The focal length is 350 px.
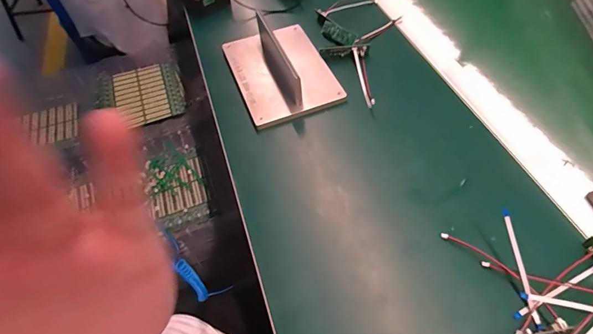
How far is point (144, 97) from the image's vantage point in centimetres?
88.3

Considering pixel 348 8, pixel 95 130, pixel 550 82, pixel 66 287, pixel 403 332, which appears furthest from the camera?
pixel 550 82

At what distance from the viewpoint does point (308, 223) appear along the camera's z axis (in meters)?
0.41

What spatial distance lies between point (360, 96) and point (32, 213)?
466 mm

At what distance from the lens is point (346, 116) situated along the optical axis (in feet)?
1.65

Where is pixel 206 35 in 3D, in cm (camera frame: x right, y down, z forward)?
(-16.7, -24.6, 66.4)

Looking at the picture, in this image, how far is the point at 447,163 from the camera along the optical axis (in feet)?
1.44

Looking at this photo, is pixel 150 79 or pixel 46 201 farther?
pixel 150 79

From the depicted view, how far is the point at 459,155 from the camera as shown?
0.44 m

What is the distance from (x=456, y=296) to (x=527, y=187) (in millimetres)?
165

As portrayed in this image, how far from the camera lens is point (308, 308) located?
1.188ft

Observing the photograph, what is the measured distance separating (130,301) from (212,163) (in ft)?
2.00

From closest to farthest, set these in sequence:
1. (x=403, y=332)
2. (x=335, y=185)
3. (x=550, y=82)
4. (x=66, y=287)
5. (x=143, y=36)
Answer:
(x=66, y=287) < (x=403, y=332) < (x=335, y=185) < (x=550, y=82) < (x=143, y=36)

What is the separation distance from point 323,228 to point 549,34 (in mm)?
736

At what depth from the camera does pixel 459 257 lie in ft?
1.22

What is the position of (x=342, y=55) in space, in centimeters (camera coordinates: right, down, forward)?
(7.6, -18.4, 57.1)

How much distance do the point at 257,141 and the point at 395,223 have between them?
21.3cm

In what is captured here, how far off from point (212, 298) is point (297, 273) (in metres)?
0.20

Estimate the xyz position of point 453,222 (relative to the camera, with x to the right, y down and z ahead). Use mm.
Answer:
(180, 63, 395)

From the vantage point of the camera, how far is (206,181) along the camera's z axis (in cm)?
71.9

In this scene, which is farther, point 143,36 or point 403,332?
point 143,36

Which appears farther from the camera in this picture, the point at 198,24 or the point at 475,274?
the point at 198,24

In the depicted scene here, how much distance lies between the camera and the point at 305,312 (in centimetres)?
36.0
